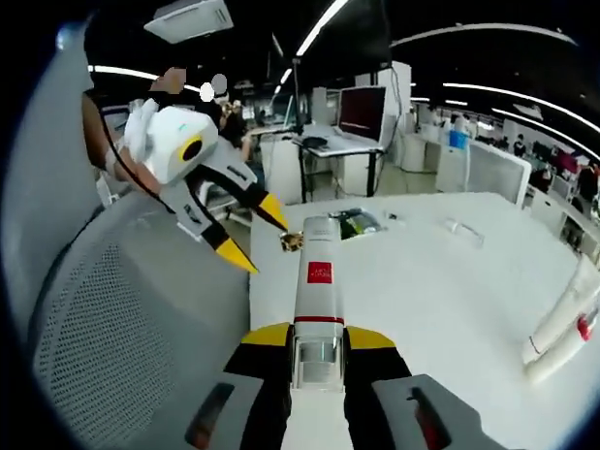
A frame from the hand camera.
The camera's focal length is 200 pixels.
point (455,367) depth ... 16 cm.
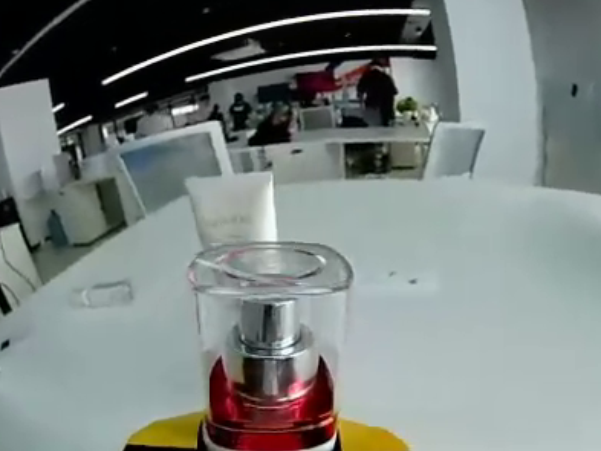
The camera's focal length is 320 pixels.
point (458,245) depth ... 48 cm.
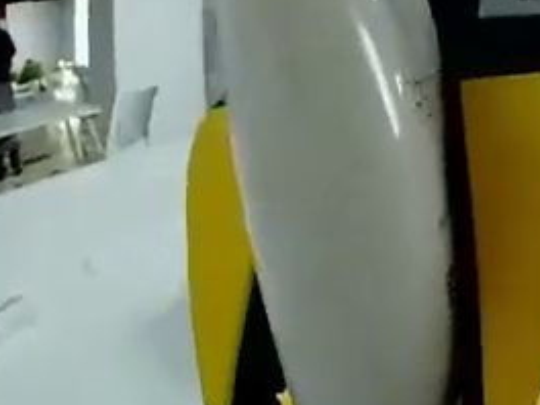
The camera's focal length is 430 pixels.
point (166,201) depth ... 84 cm.
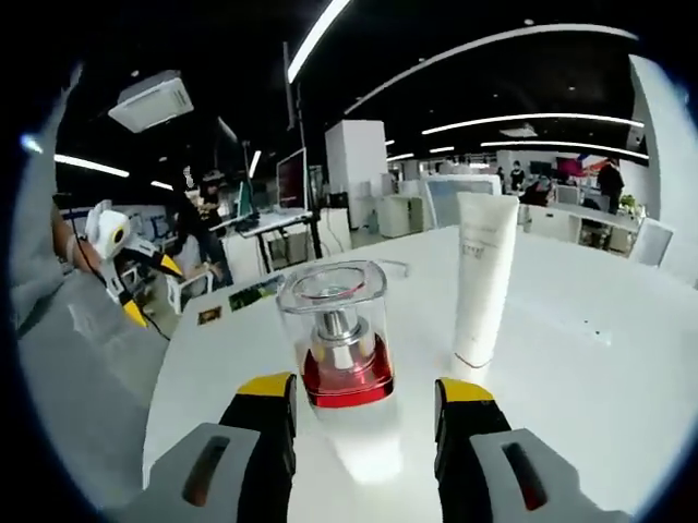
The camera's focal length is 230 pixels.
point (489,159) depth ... 464 cm.
